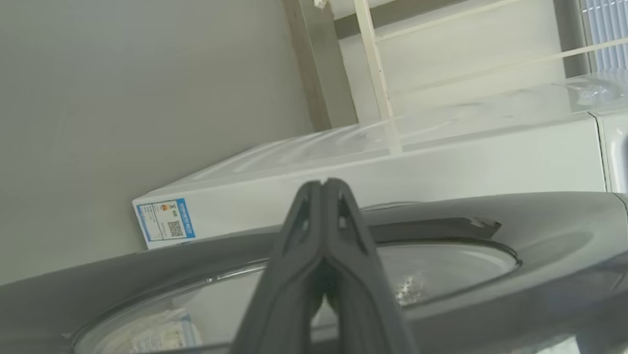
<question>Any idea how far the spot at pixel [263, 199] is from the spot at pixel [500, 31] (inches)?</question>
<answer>They're about 31.8 in apart.</answer>
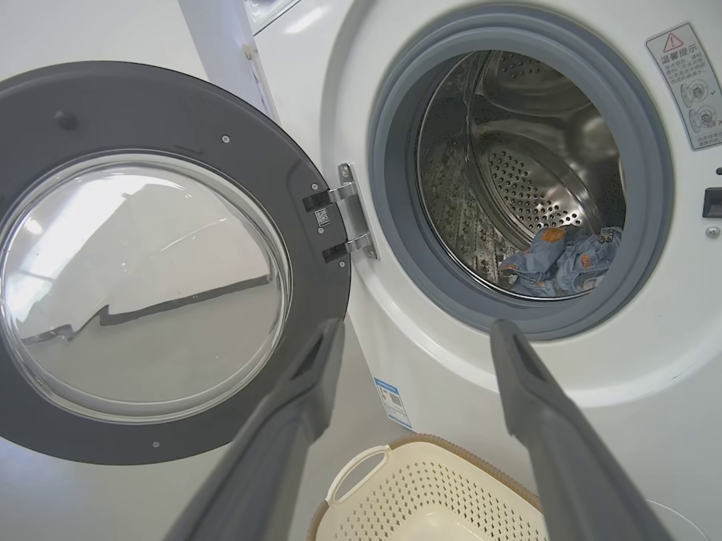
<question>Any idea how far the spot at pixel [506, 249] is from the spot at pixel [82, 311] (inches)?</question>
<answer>They're about 21.3 in apart.</answer>
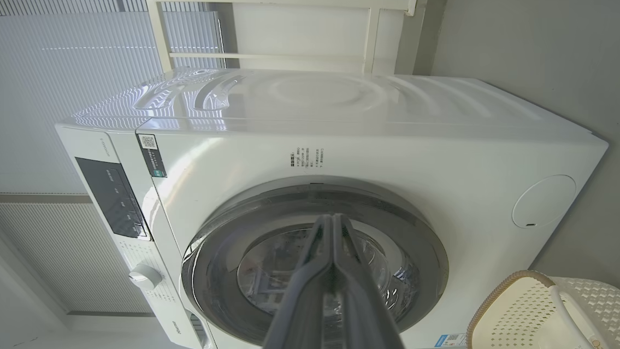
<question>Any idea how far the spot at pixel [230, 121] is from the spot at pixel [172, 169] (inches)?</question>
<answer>They're about 4.0 in apart.</answer>
